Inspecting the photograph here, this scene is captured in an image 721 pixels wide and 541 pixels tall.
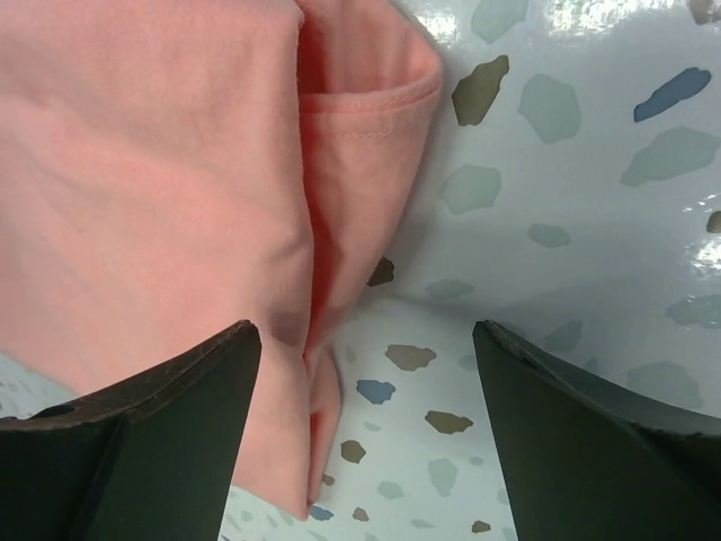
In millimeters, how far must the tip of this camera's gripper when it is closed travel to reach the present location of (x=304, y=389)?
42

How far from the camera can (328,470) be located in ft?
0.729

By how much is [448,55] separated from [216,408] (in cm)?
11.3

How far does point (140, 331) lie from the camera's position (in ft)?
0.659

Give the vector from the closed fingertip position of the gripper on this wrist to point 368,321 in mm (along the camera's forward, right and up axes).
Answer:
(24, 1, 1)

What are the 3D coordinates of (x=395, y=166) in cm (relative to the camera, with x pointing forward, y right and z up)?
(12.6, 0.7, 3.1)

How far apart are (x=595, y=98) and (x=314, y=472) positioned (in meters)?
0.191

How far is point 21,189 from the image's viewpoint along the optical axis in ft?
0.677

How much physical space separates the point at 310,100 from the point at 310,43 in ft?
0.056

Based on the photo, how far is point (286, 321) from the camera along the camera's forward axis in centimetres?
15.4

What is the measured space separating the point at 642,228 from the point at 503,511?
12.5 cm

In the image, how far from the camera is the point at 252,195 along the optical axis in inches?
5.34

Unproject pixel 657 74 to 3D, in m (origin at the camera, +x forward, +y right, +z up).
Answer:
(0.104, 0.068, 0.048)

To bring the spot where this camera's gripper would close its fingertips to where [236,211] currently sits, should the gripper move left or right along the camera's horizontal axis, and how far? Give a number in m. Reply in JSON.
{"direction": "left", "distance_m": 0.042}

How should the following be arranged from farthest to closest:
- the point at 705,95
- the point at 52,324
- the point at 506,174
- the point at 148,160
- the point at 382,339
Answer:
the point at 52,324
the point at 382,339
the point at 148,160
the point at 506,174
the point at 705,95

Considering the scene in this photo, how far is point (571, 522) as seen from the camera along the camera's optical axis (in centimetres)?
8.0

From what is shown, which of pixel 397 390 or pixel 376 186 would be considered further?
pixel 397 390

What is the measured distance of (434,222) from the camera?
0.476ft

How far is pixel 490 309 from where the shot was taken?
14.7cm

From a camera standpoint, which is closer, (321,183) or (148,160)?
(321,183)

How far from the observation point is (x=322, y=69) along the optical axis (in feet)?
0.411

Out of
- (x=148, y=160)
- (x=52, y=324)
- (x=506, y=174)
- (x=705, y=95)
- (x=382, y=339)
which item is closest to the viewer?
(x=705, y=95)

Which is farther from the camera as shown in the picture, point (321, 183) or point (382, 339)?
point (382, 339)

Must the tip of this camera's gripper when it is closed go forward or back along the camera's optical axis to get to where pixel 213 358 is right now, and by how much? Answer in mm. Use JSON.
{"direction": "back", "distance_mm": 42}

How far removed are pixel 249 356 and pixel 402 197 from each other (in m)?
0.068

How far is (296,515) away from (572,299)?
0.173 meters

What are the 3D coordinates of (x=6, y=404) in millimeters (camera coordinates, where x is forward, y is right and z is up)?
(427, -354, -123)
